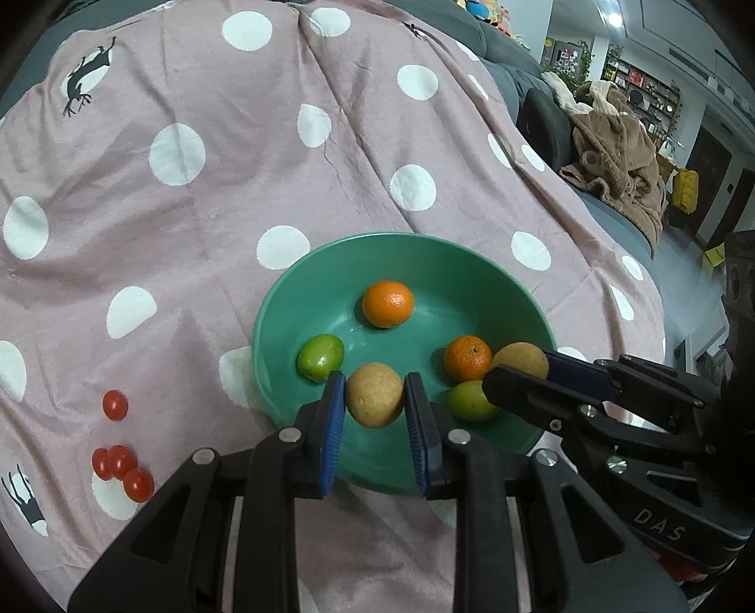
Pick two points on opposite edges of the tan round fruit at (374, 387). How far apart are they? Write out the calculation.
Real size ≈ 2.7 cm
Endpoints: (374, 362), (374, 428)
Size in the image = 428 − 362 = 66 px
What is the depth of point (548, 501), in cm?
4.8
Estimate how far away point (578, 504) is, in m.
0.047
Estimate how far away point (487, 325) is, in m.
0.251
